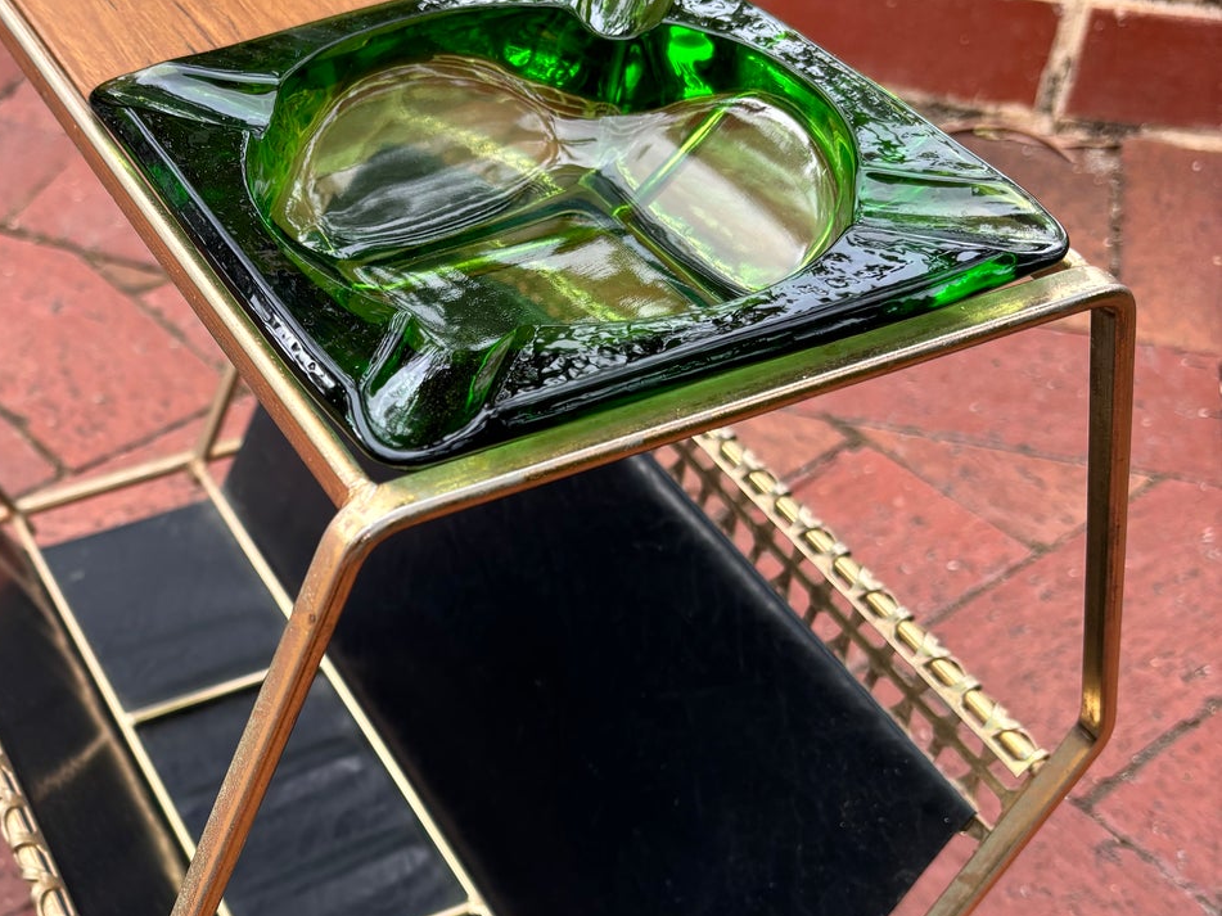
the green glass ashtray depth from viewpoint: 0.586 m
